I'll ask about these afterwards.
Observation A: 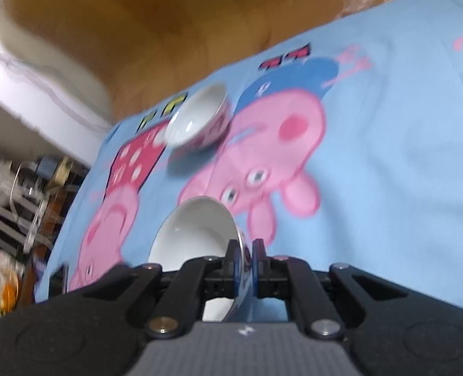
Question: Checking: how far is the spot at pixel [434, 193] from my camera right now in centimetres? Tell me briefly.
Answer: Roughly 13.5 centimeters from the viewpoint.

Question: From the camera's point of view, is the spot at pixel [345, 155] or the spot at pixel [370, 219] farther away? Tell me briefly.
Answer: The spot at pixel [345, 155] is farther.

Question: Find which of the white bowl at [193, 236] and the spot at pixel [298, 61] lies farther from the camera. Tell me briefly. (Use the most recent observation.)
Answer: The spot at pixel [298, 61] is the more distant one.

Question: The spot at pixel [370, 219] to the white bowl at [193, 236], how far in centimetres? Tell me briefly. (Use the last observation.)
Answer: Looks like 12.0 centimeters.

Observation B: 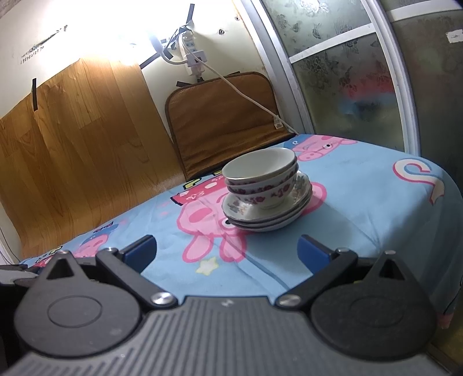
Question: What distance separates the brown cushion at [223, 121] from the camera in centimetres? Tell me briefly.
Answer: Roughly 68.6 centimeters from the viewpoint.

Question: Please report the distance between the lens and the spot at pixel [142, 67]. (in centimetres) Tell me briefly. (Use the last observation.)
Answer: I'd say 59.4 centimeters.

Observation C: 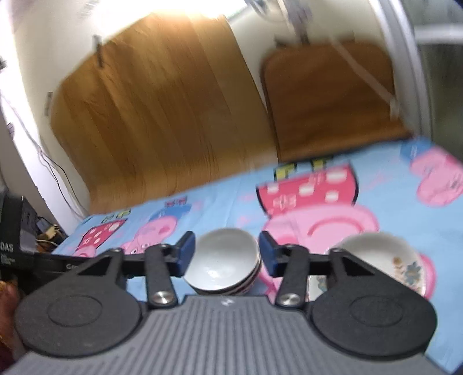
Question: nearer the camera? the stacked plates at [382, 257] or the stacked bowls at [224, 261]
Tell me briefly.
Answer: The nearer one is the stacked plates.

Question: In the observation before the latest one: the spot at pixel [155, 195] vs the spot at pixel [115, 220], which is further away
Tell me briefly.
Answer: My answer is the spot at pixel [155, 195].

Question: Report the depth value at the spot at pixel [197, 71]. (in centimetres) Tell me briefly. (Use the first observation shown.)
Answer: Around 48.2 centimeters.

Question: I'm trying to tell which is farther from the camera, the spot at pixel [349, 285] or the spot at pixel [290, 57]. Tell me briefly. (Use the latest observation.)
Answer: The spot at pixel [290, 57].

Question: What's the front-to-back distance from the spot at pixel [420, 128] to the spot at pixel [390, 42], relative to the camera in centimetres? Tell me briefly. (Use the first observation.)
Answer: 5.7 centimeters.

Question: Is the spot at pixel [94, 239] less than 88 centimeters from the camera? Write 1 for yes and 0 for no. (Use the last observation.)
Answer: 1

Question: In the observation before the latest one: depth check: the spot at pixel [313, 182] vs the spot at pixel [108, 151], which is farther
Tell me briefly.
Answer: The spot at pixel [108, 151], by depth.

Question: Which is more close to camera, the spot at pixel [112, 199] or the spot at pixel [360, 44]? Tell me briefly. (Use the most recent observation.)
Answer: Going with the spot at pixel [360, 44].

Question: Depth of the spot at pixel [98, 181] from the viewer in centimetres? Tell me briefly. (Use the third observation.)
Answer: Looks like 76.6 centimeters.

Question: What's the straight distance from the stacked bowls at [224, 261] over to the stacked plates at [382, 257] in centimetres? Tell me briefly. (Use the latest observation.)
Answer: Just about 17.8 centimeters.

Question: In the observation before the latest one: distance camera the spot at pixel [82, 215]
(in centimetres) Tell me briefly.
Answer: The spot at pixel [82, 215] sits about 63.6 centimeters away.

